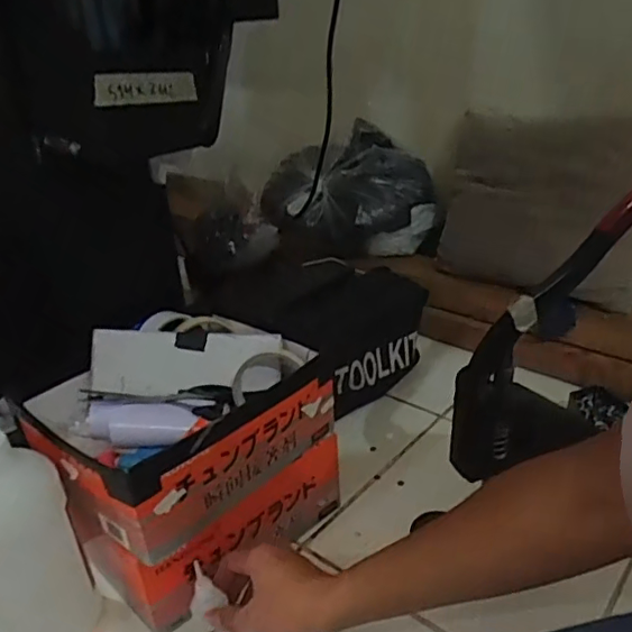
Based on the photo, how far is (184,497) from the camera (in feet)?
1.791

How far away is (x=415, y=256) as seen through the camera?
1137 millimetres

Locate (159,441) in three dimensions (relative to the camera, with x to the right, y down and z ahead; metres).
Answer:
(-0.149, 0.122, 0.605)

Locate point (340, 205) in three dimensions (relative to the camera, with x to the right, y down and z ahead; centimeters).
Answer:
(4.5, -19.3, 111.6)

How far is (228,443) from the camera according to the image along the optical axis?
56.9cm

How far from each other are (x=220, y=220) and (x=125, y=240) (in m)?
0.411

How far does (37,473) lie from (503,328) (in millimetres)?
426

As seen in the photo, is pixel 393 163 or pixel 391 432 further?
pixel 393 163

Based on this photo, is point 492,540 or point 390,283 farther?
point 390,283

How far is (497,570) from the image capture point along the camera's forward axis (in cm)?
43.7

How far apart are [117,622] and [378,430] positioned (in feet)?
1.306

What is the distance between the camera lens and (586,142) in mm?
918

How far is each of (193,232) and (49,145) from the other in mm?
417

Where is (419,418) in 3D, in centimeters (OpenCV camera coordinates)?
(15.1, 14.9, 89.2)

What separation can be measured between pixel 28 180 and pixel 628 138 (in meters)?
0.802

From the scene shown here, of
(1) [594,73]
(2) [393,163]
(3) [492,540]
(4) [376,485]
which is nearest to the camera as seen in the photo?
(3) [492,540]

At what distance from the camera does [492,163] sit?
100.2 cm

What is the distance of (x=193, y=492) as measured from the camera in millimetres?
554

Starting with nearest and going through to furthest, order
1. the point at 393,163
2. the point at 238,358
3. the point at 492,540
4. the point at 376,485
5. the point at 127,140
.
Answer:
the point at 492,540
the point at 127,140
the point at 238,358
the point at 376,485
the point at 393,163

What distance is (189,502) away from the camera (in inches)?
21.82

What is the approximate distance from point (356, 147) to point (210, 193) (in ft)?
1.978

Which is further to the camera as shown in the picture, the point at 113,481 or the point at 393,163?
the point at 393,163

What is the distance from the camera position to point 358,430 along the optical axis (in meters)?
0.843
